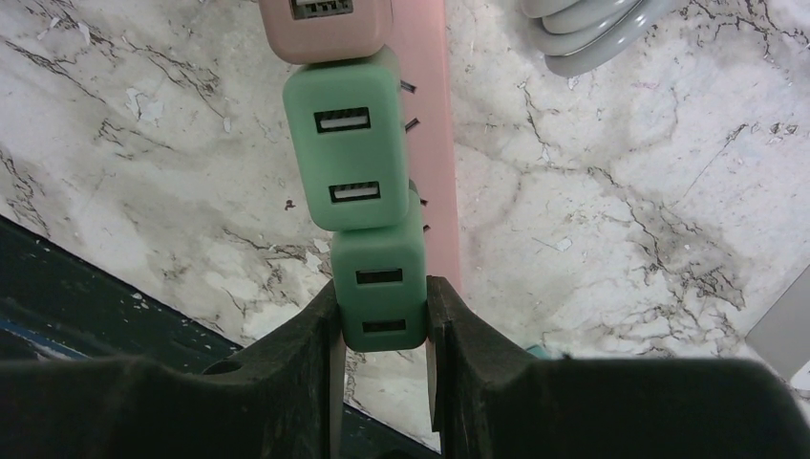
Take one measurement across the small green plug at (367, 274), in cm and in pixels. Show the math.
Physical size ~ 2.6 cm
Endpoints: (333, 279), (425, 268)
Size in pixels = sqrt((425 - 333)**2 + (279 - 268)**2) = 93 px
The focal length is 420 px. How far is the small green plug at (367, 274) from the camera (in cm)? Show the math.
Depth = focal length * physical size / size in pixels = 420 * 2.6 / 93 = 11.7 cm
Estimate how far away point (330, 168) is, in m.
0.100
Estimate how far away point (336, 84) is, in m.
0.090
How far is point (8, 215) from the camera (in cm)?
18.4
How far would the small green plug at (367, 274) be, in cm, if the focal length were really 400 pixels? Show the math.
Depth = focal length * physical size / size in pixels = 400 * 2.6 / 93 = 11.2 cm
